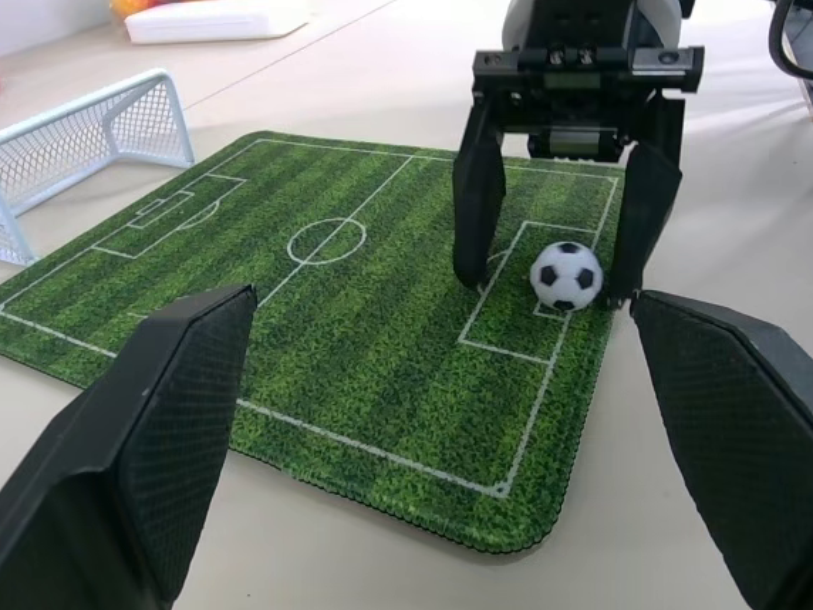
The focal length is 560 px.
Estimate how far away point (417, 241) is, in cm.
23.3
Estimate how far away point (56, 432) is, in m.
0.061
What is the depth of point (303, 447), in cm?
15.2
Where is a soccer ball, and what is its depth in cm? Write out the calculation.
Position in the image: (567, 276)
Edge pixels: (530, 276), (601, 276)
Size in pixels = 601 - 530 = 71 px
Real size ~ 2.3 cm
Depth = focal length * real size / size in pixels = 560 * 2.3 / 71 = 18.1 cm
